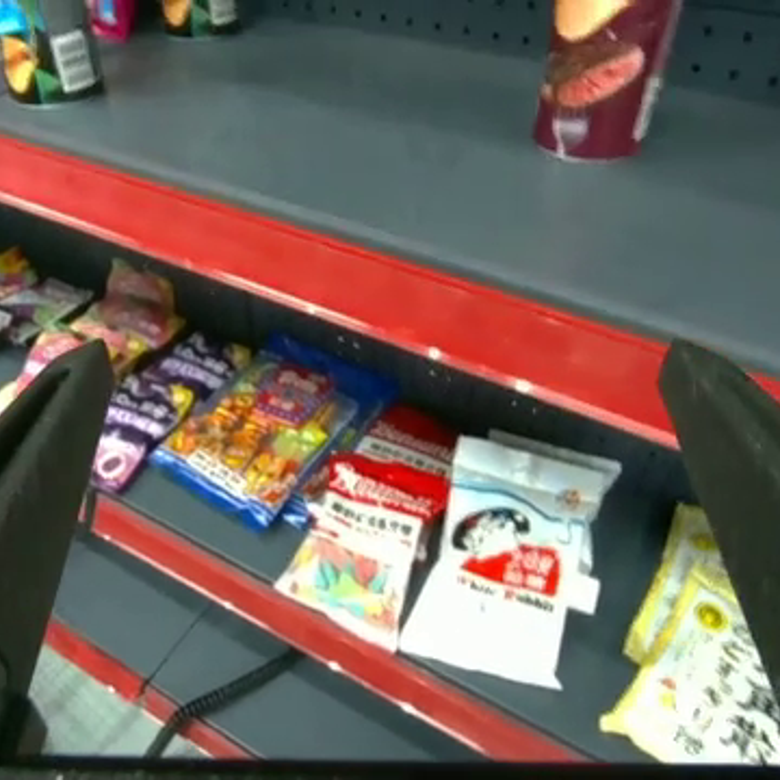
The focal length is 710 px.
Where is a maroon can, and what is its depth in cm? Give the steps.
Location: (612, 33)
Edges: (546, 67), (659, 86)
Size in the image = √((659 − 546)² + (86 − 67)²) = 115 px
True size ≈ 6.3 cm
Depth = focal length × true size / size in the image = 710 × 6.3 / 115 = 38.9 cm
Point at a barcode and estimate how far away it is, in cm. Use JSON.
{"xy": [76, 74], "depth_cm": 47.9}
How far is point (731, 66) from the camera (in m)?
0.490
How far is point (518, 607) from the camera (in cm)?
63.4
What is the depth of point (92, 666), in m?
1.103
